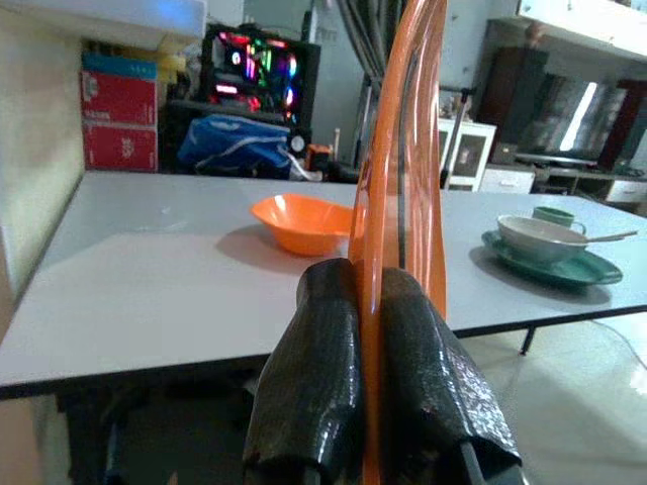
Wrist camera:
**Question:** How far is point (57, 218) from where the picture was taken, in cm? No need to be exact. Number only.
**Answer:** 63

**Question:** Now find how far point (294, 162) is from point (22, 158). Report lengths in cm. No need to be exact. Number only.
**Answer:** 69

**Question:** Tell me the distance from the viewpoint to point (437, 349). Report lengths in cm. No need to be exact. Number only.
**Answer:** 6

